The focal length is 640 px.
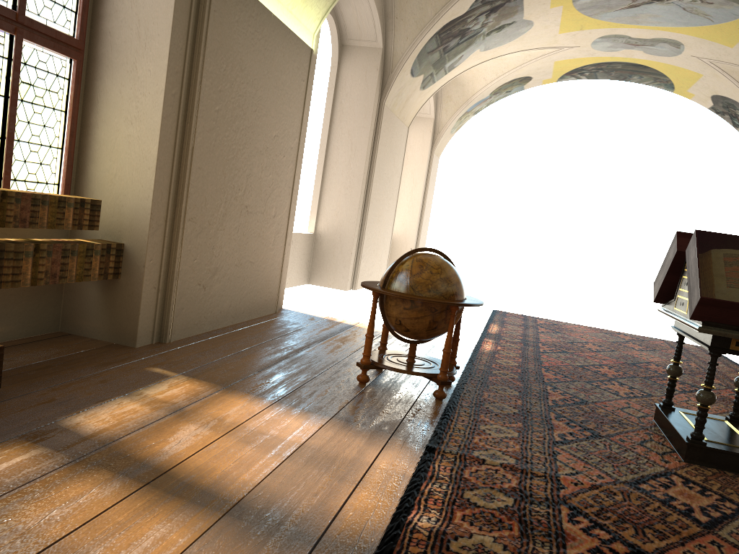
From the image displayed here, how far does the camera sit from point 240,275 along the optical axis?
8.41 metres

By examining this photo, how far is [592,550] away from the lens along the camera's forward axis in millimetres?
3536

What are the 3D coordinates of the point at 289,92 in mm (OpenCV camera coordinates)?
(-1114, -2755, 8941)

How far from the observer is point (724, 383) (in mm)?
9523

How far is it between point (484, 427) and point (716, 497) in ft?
5.86

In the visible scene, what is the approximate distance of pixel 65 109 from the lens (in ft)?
20.3

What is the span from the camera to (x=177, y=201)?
6705 mm

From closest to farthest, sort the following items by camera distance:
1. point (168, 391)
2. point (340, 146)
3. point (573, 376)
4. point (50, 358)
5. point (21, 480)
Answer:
point (21, 480), point (168, 391), point (50, 358), point (573, 376), point (340, 146)

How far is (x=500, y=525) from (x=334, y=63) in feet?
39.1

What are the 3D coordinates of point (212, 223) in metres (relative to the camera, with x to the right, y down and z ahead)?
(-1.82, -0.76, 7.42)

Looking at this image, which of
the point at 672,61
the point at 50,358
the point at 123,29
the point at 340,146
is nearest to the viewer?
the point at 50,358

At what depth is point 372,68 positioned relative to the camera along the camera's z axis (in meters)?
13.6

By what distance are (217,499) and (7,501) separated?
3.36 feet

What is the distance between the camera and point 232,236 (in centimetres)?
799

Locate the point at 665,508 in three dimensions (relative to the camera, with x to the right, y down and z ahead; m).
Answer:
(1.99, 1.47, 4.29)

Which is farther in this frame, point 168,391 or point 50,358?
point 50,358

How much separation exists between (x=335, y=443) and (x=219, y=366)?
2.08 meters

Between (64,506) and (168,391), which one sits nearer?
(64,506)

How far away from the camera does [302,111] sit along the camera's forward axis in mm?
9532

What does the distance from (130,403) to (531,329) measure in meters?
8.91

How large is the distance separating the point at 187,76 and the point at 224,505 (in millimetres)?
4688

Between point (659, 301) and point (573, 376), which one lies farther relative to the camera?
point (573, 376)

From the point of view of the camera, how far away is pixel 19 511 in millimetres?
3087
